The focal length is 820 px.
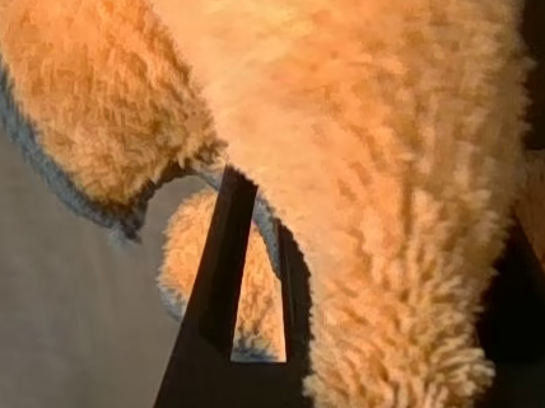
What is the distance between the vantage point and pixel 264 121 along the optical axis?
79 mm

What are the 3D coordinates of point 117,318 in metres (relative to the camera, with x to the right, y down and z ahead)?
(-0.048, 0.035, 0.256)

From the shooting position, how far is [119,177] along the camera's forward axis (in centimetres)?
11.6

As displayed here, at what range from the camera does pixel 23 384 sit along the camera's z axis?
1.115 ft

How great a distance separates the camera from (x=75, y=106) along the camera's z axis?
109mm

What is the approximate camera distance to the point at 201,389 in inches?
3.24

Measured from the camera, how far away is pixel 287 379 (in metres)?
0.083

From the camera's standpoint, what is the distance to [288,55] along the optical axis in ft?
0.251

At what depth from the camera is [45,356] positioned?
310 mm

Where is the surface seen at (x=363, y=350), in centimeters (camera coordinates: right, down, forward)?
(0.8, 1.3, 7.6)

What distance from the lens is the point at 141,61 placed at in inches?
4.15
